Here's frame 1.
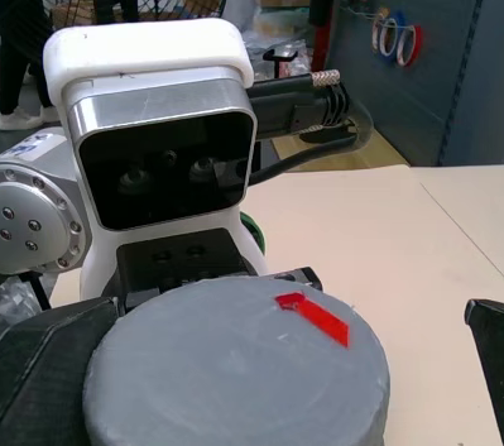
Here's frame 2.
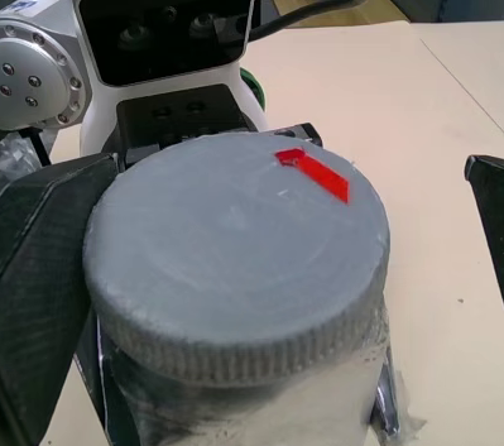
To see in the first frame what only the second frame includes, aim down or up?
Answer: down
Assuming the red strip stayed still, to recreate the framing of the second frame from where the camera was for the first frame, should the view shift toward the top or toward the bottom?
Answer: toward the bottom
